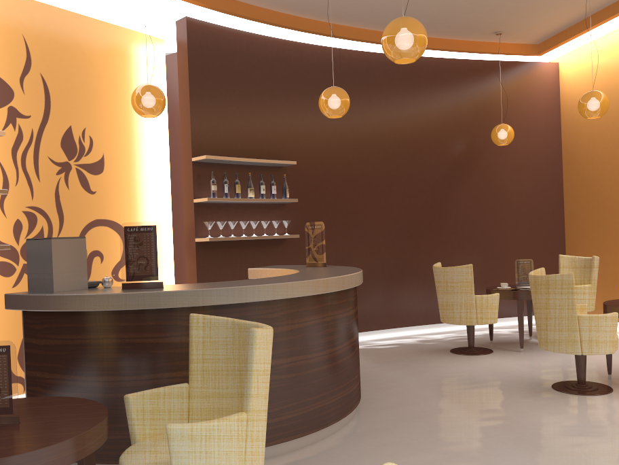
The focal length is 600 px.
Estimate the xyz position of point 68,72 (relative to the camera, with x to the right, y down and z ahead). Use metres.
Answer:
(-2.47, -1.64, 6.19)

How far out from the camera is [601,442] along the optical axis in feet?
12.5

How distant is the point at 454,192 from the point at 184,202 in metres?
3.88

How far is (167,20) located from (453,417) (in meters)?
5.19

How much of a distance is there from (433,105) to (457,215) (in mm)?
1570

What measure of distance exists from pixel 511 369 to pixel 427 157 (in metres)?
3.43

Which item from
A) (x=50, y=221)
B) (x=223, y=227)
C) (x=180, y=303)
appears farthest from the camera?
(x=223, y=227)

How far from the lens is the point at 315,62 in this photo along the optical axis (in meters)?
7.64

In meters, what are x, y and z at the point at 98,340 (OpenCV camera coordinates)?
(-1.24, 0.63, 3.54)

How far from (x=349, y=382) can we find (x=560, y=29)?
611 cm

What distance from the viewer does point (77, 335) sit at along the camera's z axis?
3.57 metres

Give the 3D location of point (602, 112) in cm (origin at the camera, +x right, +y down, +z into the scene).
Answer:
(301, -123, 620)

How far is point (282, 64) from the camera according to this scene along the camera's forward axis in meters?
7.37

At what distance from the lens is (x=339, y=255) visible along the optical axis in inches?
305

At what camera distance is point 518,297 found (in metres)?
6.70

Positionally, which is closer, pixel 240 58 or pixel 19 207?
pixel 19 207

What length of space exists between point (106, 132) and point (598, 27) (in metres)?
6.15

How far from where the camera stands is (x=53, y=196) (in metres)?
6.01

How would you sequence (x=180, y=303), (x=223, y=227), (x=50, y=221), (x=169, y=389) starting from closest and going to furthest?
(x=169, y=389)
(x=180, y=303)
(x=50, y=221)
(x=223, y=227)

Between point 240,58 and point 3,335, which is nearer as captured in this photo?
point 3,335

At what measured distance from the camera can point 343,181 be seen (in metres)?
7.80

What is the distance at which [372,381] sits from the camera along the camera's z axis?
18.5 feet

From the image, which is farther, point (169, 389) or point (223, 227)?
point (223, 227)
